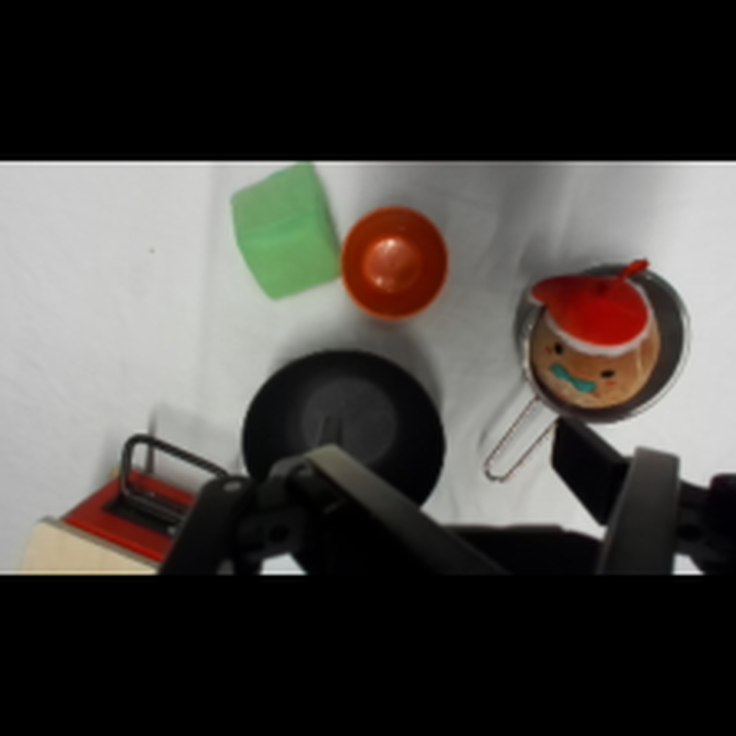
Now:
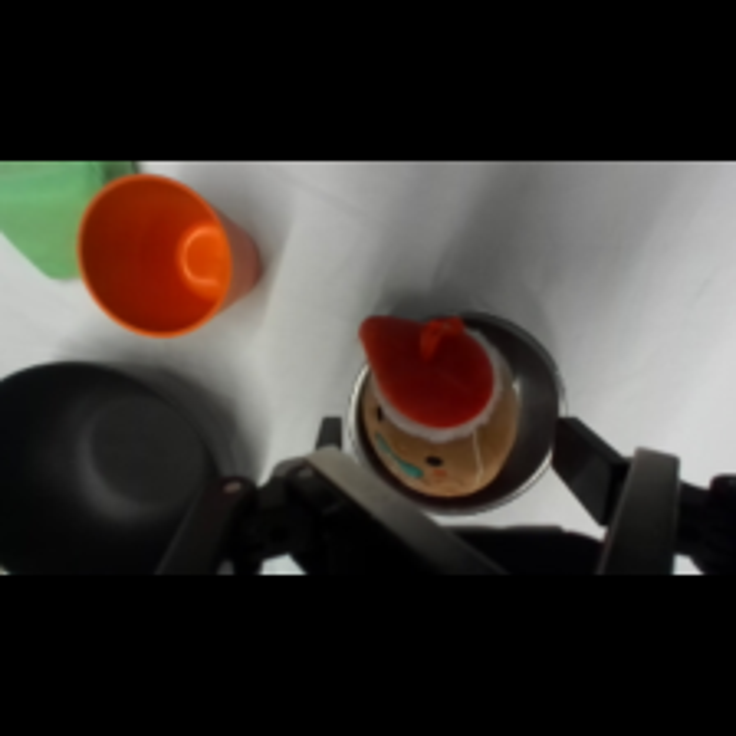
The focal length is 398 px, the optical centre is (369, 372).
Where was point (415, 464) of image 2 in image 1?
[591, 380]
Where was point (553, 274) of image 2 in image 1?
[652, 230]
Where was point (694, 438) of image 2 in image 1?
out of view
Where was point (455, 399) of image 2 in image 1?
[627, 322]
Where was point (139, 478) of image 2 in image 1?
[343, 441]
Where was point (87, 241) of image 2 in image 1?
[344, 260]
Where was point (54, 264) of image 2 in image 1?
[279, 286]
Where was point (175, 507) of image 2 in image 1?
[372, 460]
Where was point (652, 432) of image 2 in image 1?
out of view
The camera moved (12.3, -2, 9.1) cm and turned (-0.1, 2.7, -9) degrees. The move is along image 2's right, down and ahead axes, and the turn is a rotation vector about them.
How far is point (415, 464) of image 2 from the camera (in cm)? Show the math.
Match in image 1: (591, 380)
Lens distortion: small
Without the rotation = (591, 380) rotated by (0.1, -2.7, 9) degrees = (563, 411)
Parallax in x = 563 - 415 = 148 px
Pixels from centre = 563 - 369 = 194 px
Depth = (focal length * move right - pixels from centre * move ahead) / parallax = (398 * 12.3 - 194 * 9.1) / 148 = (4895.4 - 1765.4) / 148 = 3130 / 148 = 21.1 cm
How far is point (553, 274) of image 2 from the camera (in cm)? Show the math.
Match in image 1: (652, 230)
Lens distortion: small
Without the rotation = (652, 230) rotated by (0.1, -2.7, 9) degrees = (643, 277)
Parallax in x = 643 - 553 = 90 px
Pixels from centre = 643 - 369 = 274 px
Depth = (focal length * move right - pixels from centre * move ahead) / parallax = (398 * 12.3 - 274 * 9.1) / 90 = (4895.4 - 2493.4) / 90 = 2402 / 90 = 26.7 cm
